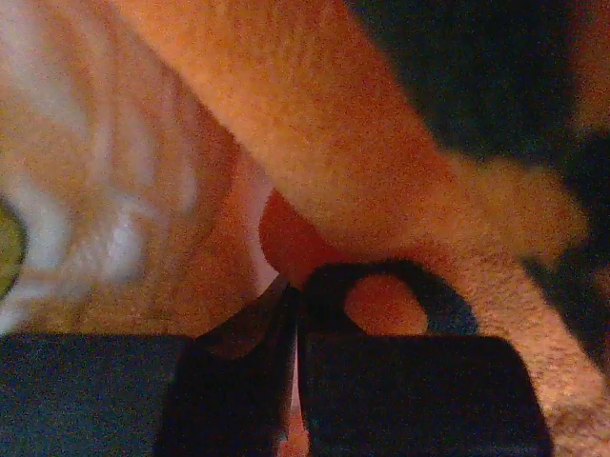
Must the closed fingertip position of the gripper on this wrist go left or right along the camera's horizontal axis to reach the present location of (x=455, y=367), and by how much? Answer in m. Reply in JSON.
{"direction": "right", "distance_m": 0.018}

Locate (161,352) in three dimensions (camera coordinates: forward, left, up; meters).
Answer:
(0.033, 0.014, -0.011)

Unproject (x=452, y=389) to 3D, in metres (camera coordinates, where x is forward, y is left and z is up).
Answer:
(0.031, -0.012, -0.014)

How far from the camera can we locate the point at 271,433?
70mm

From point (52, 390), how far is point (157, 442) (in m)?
0.01

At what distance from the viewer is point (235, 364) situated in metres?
0.04

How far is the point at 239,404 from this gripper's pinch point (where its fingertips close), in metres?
0.10

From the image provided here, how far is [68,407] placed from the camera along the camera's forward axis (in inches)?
1.20

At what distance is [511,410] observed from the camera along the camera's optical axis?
0.03m

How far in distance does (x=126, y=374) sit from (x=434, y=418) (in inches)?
1.02

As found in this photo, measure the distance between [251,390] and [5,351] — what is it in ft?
0.09

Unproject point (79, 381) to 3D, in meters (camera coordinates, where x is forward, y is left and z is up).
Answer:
(0.032, 0.020, -0.013)

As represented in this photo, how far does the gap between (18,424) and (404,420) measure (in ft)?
0.10

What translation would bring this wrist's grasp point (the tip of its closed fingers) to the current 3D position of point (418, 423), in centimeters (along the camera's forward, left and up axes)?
(-12.0, -1.4, 0.3)

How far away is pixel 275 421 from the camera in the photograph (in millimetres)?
62

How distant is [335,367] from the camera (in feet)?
0.11

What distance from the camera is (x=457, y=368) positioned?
0.03 m

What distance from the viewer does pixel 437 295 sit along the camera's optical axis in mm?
91

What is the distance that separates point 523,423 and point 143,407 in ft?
0.10

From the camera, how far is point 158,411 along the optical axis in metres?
0.03
